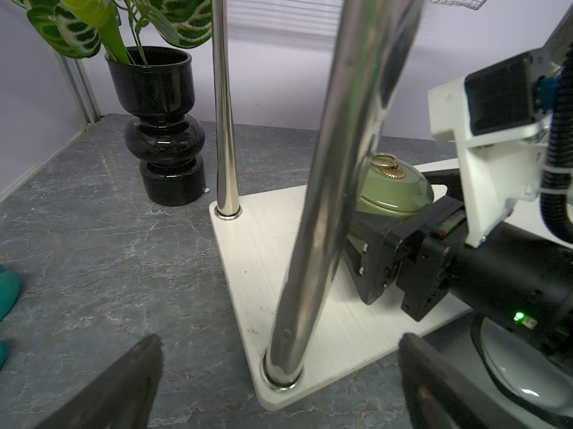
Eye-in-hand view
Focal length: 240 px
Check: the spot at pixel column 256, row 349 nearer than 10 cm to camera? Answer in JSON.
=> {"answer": false}
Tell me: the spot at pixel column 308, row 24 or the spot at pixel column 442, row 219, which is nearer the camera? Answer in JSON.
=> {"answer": "spot at pixel column 442, row 219"}
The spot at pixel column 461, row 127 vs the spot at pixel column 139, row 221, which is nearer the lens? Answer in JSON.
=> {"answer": "spot at pixel column 461, row 127"}
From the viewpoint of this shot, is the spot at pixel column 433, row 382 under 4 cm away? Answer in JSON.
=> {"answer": false}
